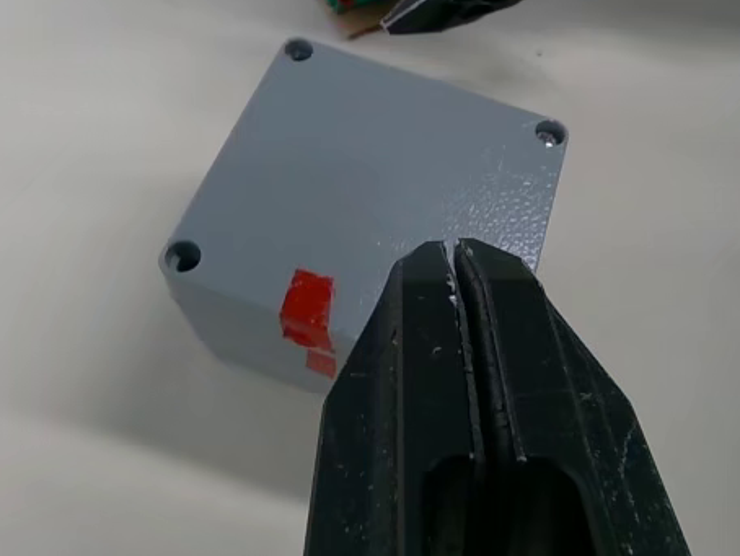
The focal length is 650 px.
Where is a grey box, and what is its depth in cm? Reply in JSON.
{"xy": [354, 160], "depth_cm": 14.7}
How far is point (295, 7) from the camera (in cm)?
25.6
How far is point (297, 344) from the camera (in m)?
0.142
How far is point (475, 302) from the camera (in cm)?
7.5
